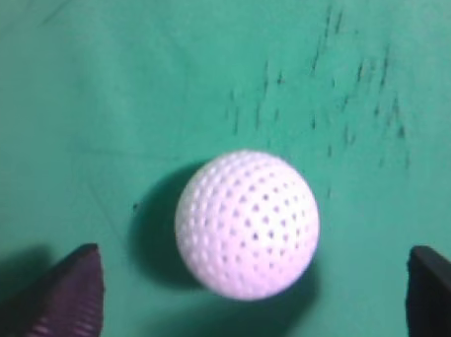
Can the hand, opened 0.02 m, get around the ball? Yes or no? no
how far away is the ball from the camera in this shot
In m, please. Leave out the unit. 0.126
